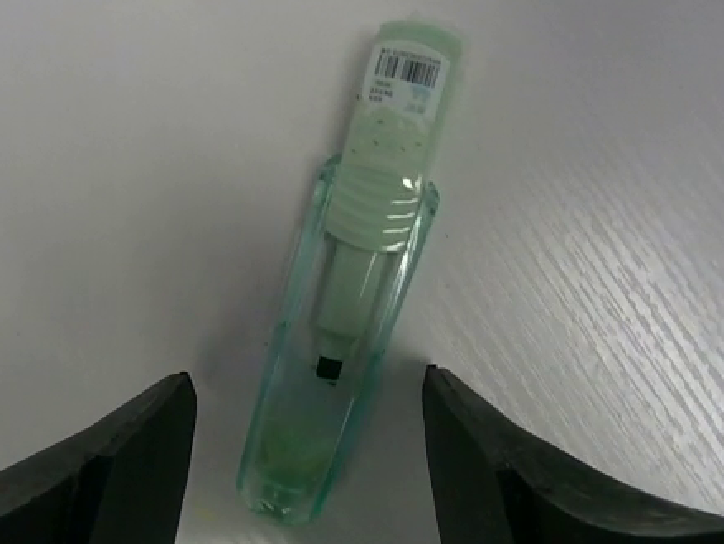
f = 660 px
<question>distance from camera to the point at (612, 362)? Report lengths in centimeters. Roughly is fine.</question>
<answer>about 15 cm</answer>
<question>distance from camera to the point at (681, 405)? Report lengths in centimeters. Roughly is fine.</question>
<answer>about 15 cm</answer>
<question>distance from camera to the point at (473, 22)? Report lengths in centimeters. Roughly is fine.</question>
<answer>about 15 cm</answer>
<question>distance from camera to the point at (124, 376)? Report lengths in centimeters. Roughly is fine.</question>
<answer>about 15 cm</answer>
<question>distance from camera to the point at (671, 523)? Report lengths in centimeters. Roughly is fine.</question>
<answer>about 7 cm</answer>
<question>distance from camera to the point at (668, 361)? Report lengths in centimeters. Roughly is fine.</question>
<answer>about 15 cm</answer>
